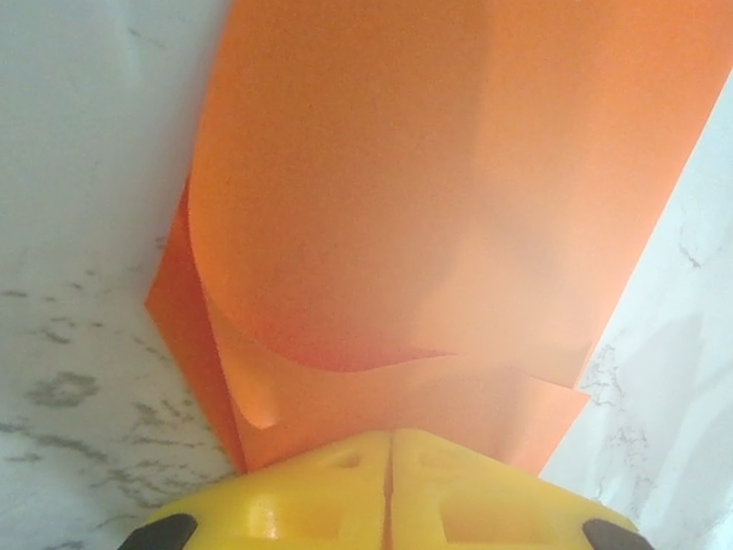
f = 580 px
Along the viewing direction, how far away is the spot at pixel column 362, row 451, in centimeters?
~8.0 centimeters.
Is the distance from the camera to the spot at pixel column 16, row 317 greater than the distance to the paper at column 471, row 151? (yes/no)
No.
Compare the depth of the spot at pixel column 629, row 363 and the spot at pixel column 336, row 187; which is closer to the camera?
The spot at pixel column 336, row 187.
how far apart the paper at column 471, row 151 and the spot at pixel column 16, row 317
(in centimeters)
~5.7 centimeters.
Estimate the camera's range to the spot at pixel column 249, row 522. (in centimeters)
~6.6 centimeters.
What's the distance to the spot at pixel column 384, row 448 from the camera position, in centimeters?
~8.1 centimeters.
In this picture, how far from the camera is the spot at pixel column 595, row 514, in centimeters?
~6.3 centimeters.
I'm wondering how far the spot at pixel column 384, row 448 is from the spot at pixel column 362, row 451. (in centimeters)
~0.3 centimeters.
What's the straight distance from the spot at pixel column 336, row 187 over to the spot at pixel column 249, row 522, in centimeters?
~4.0 centimeters.
